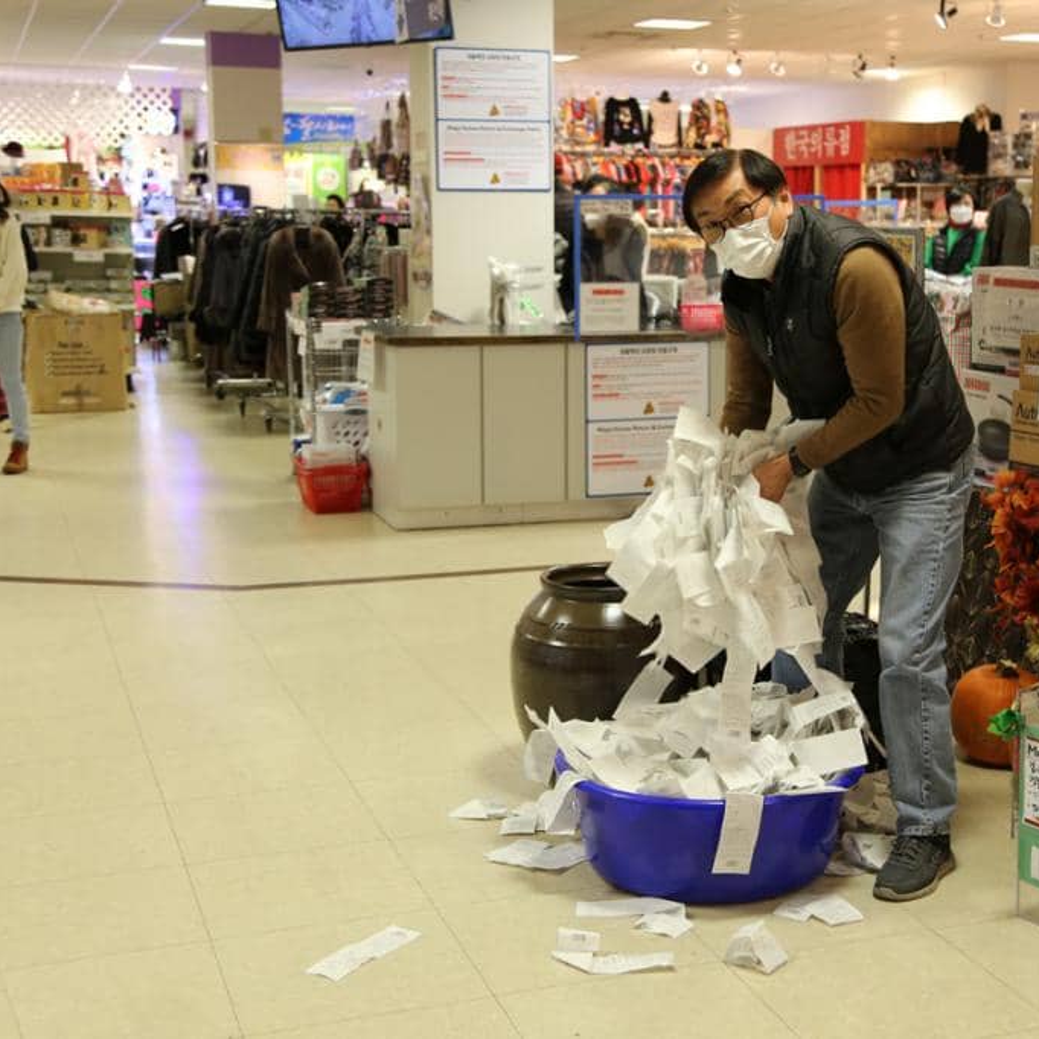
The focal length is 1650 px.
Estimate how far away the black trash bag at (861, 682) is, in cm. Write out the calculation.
Opposite edges: (858, 612), (867, 770)
Physical span ≈ 39.4 cm
Span in the image = √((867 − 858)² + (770 − 612)²) = 158 px
Depth = focal length × physical span ÷ span in the image = 1650 × 39.4 ÷ 158 = 411.5 cm
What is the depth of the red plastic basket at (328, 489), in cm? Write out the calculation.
Opposite edges: (297, 485), (370, 485)
Physical span ≈ 34.2 cm
Span in the image = 370 − 297 = 73 px
Depth = focal length × physical span ÷ span in the image = 1650 × 34.2 ÷ 73 = 773.0 cm
